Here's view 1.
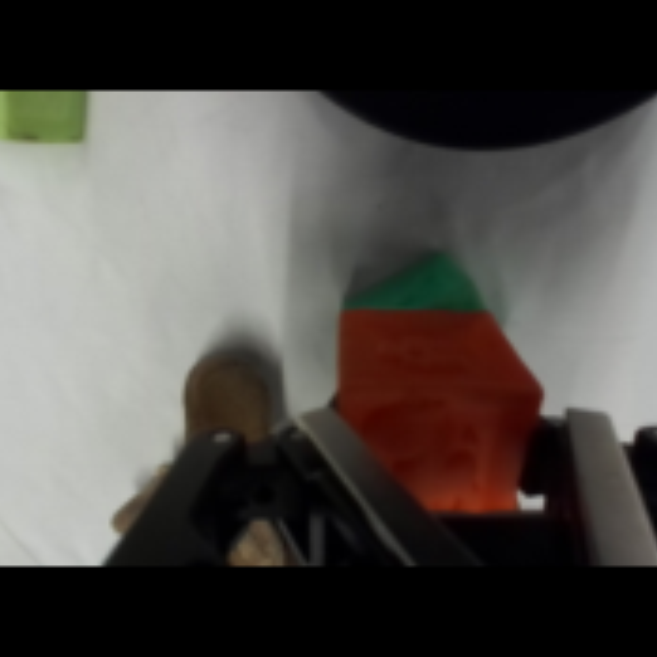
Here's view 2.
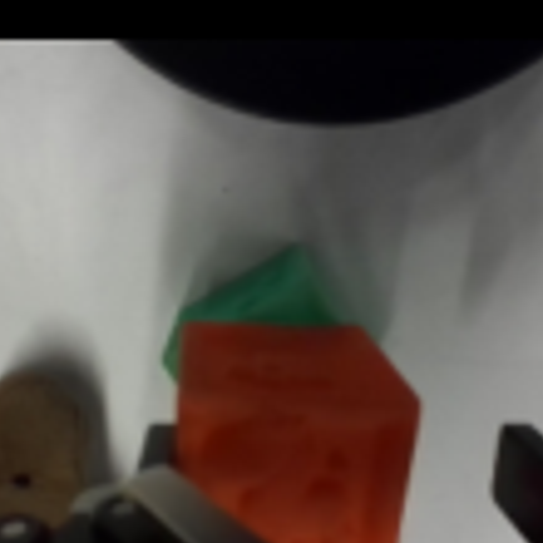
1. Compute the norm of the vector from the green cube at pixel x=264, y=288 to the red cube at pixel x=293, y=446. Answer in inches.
The Euclidean distance from the green cube at pixel x=264, y=288 to the red cube at pixel x=293, y=446 measures 2.9 in.
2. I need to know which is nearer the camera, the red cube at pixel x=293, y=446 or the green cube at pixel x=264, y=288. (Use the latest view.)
Comparing the red cube at pixel x=293, y=446 with the green cube at pixel x=264, y=288, the nearer to the camera is the red cube.
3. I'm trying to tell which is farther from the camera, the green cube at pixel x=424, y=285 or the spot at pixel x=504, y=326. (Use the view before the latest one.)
Given the green cube at pixel x=424, y=285 and the spot at pixel x=504, y=326, the farther one from the lens is the spot at pixel x=504, y=326.
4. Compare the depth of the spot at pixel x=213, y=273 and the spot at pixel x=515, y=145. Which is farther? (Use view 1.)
Ranking the spot at pixel x=213, y=273 and the spot at pixel x=515, y=145 by depth, the farther comes out as the spot at pixel x=213, y=273.
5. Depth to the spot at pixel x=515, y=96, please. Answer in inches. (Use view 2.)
From the look of it, the spot at pixel x=515, y=96 is 8.6 in from the camera.
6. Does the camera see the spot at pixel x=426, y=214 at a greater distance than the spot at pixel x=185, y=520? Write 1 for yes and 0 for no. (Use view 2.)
1
